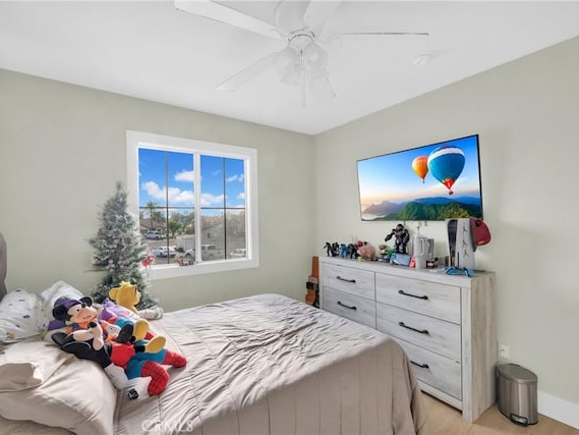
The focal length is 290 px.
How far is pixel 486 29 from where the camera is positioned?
1802mm

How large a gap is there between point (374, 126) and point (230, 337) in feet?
8.58

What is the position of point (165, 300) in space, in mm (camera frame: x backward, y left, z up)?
(-2807, 1240, -822)

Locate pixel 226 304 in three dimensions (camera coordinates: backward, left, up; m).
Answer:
(-2.42, 0.54, -0.74)

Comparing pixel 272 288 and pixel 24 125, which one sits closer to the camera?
pixel 24 125

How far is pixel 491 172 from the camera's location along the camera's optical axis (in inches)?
90.9

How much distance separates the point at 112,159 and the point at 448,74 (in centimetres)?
297

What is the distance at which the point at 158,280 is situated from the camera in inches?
109

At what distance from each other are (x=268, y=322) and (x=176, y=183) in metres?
1.85

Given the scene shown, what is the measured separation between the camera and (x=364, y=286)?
276 centimetres

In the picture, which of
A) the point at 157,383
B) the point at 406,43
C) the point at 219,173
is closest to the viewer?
the point at 157,383

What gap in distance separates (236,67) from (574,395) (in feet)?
10.7

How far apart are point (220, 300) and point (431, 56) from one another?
295cm

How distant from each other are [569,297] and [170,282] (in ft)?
10.5

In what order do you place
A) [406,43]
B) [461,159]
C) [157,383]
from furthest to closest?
[461,159], [406,43], [157,383]

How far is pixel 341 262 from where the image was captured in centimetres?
302

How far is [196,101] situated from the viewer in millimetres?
2770

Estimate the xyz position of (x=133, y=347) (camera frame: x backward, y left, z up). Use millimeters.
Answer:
(-1393, 774, -646)

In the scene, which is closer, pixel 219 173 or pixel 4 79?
pixel 4 79

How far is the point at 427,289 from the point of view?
2.27 meters

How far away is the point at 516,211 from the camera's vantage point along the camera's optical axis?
2.19 m

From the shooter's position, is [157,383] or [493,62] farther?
[493,62]

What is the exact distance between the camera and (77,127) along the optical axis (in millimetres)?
2381
